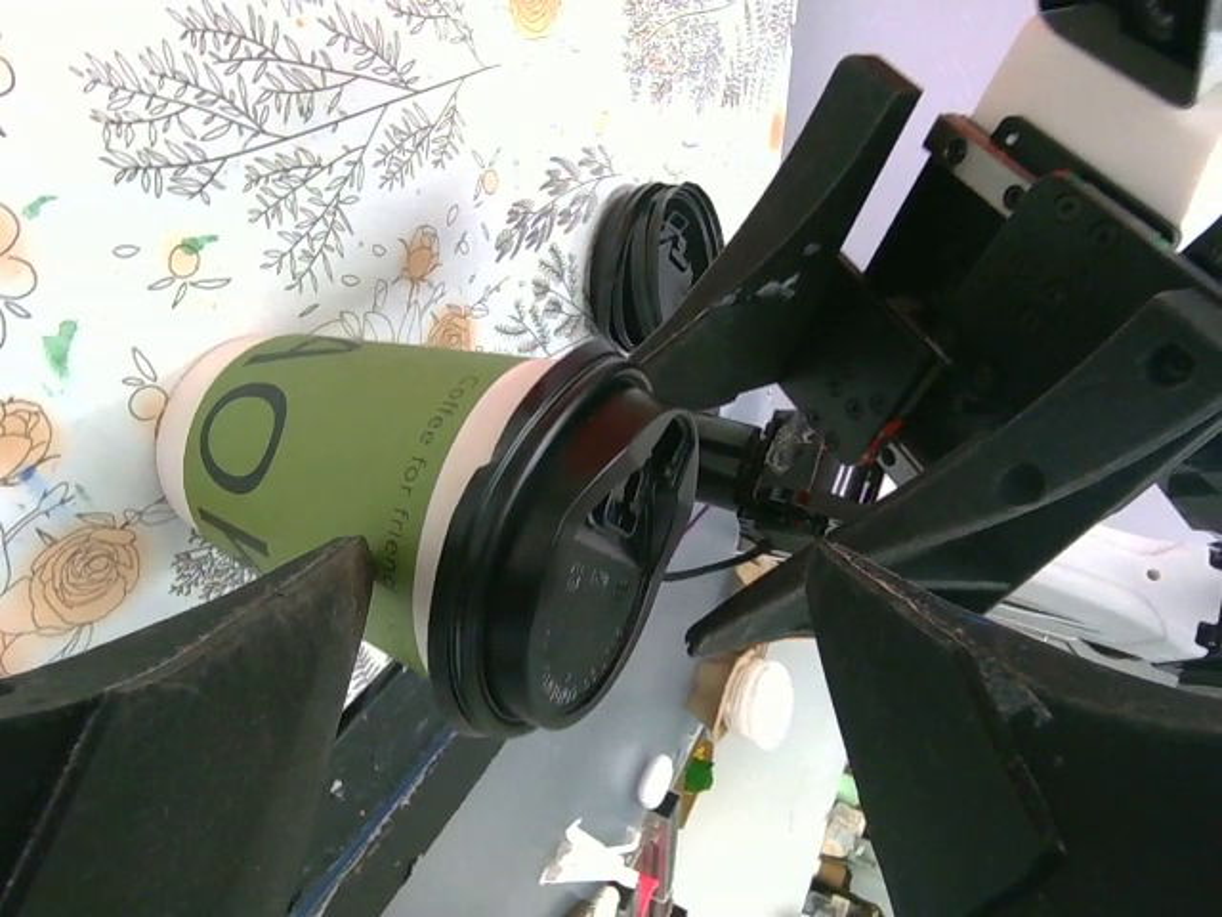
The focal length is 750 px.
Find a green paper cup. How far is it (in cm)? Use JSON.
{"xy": [516, 491], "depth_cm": 13.8}
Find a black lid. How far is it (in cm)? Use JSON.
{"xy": [566, 530], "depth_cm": 14.0}
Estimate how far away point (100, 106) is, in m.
0.159
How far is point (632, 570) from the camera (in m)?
0.178
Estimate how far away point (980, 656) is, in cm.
8.7
